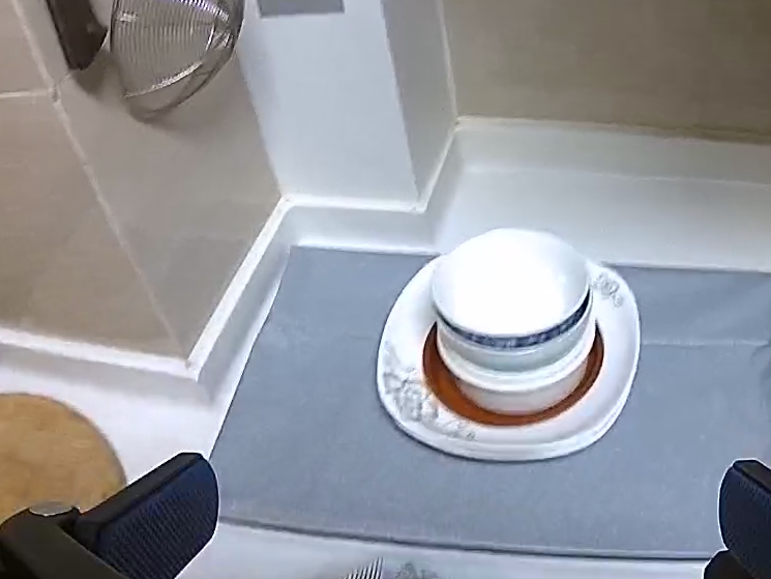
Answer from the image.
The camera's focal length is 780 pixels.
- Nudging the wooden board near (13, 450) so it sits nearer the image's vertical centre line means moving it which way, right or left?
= right
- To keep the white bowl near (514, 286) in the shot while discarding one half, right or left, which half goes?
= left
